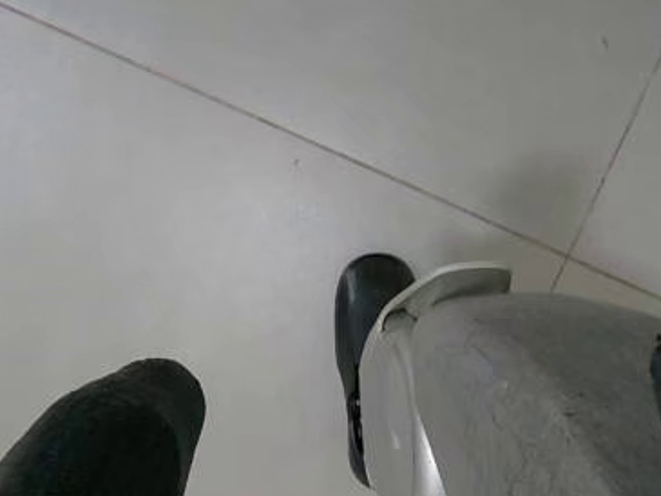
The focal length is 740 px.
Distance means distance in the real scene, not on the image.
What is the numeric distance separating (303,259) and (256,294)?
0.160ft

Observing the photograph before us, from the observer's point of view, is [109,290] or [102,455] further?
[109,290]

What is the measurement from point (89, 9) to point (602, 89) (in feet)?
1.351

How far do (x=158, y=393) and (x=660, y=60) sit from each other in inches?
23.09

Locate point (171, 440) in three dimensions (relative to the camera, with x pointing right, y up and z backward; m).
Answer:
(-0.018, -0.022, -0.085)

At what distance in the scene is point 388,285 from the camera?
1.847 feet

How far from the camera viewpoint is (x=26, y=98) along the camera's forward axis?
0.619 metres

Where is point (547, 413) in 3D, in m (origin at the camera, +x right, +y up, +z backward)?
(0.037, -0.028, -0.121)

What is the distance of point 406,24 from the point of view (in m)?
0.586

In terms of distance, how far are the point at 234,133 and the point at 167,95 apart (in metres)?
0.061

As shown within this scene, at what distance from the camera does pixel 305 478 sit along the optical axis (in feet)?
2.069

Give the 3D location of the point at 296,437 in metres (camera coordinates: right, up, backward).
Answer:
(-0.029, -0.162, -0.627)

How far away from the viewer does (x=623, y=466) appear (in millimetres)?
102

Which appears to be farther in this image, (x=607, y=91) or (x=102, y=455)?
(x=607, y=91)

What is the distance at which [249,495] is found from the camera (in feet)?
2.087

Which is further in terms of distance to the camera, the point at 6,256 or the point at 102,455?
the point at 6,256

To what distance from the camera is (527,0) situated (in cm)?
57.5

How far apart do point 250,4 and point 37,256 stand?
27.1cm

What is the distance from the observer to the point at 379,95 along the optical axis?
0.592 m

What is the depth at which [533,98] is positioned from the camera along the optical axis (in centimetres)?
58.3

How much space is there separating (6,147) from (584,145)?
0.469 meters
